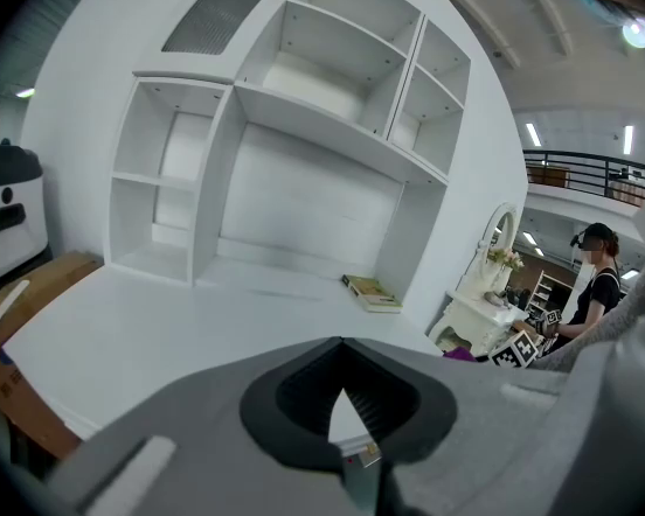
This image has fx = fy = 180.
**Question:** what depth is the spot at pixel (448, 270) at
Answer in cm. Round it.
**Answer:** around 103 cm

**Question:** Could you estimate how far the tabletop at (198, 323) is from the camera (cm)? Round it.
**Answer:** around 33 cm

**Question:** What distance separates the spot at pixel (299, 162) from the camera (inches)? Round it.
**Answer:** around 24 in

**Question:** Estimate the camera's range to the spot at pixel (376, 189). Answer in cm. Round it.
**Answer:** around 70 cm

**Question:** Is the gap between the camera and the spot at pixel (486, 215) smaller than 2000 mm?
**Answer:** yes

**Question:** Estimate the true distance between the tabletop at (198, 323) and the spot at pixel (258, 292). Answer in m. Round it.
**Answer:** around 0.20 m

